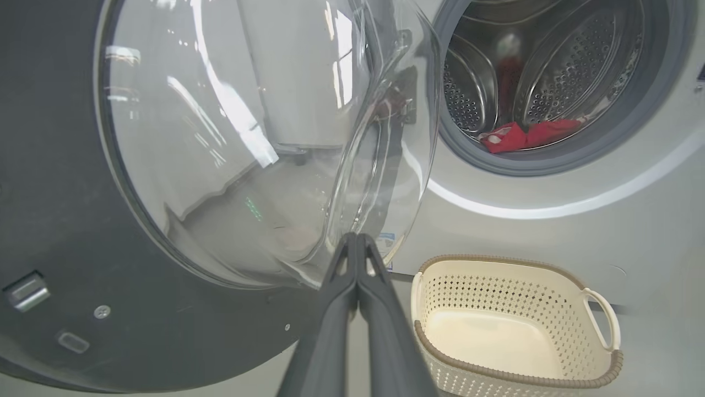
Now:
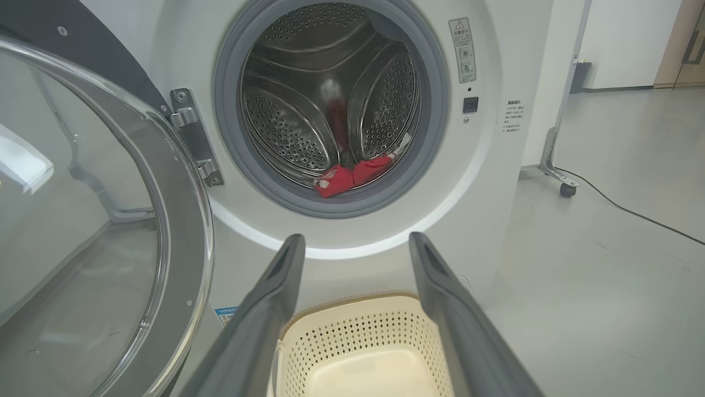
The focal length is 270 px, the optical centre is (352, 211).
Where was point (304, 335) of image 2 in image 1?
[436, 277]
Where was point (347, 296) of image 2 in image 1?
[483, 256]
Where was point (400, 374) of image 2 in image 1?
[522, 343]
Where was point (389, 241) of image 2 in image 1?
[552, 210]
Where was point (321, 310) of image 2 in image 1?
[458, 259]
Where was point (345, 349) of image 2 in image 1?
[467, 304]
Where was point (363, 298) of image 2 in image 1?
[504, 260]
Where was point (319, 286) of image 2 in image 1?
[460, 239]
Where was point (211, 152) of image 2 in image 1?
[408, 89]
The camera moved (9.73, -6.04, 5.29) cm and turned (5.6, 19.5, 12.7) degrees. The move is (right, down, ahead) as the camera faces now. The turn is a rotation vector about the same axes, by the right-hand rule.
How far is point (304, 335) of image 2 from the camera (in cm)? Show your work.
Match in image 1: (436, 277)
Lens distortion: small
With the camera's turn undone = (436, 277) rotated by (-5.6, -19.5, -12.7) degrees = (358, 292)
Shift in x = 358 − 304 = 54 px
Pixels from centre = 358 − 352 = 6 px
Depth = (focal length × move right − pixels from centre × move ahead) ÷ shift = (270 × 9.73 − 6 × 5.29) ÷ 54 = (2627.1 − 31.74) ÷ 54 = 2595.36 ÷ 54 = 48.1 cm
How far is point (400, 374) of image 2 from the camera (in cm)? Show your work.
Match in image 1: (522, 343)
Lens distortion: small
With the camera's turn undone = (522, 343) rotated by (-5.6, -19.5, -12.7) degrees = (441, 327)
Shift in y = 327 − 374 = -47 px
Pixels from centre = 327 − 211 = 116 px
Depth = (focal length × move down − pixels from centre × move ahead) ÷ shift = (270 × (-6.04) − 116 × 5.29) ÷ (-47) = (-1630.8 − 613.64) ÷ (-47) = -2244.44 ÷ (-47) = 47.8 cm
